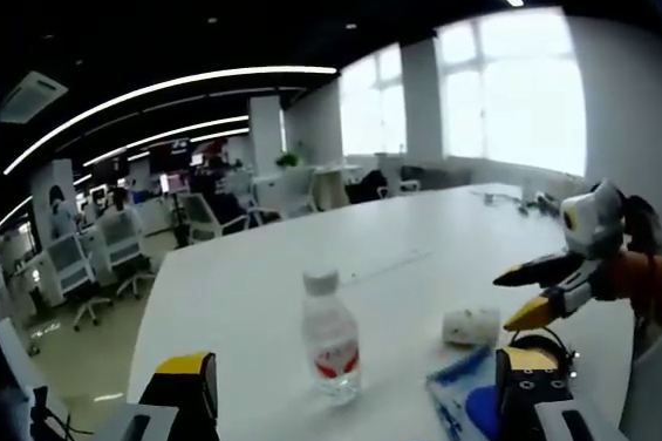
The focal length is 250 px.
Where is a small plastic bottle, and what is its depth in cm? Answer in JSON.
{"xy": [329, 324], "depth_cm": 21.3}
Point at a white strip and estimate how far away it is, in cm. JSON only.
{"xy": [236, 72], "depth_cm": 282.2}
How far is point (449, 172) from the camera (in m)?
2.544
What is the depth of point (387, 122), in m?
3.287
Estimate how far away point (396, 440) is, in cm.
20.7
